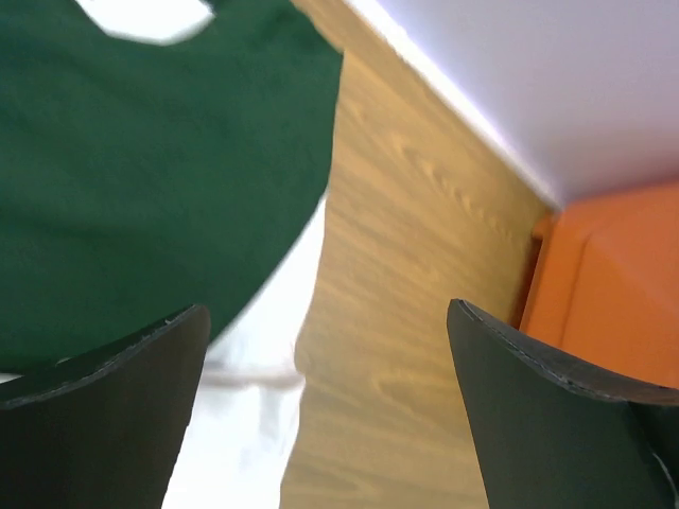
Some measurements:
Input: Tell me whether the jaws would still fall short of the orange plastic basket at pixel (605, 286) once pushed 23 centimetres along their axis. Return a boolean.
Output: false
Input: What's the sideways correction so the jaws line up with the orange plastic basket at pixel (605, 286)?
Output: right: 213 millimetres
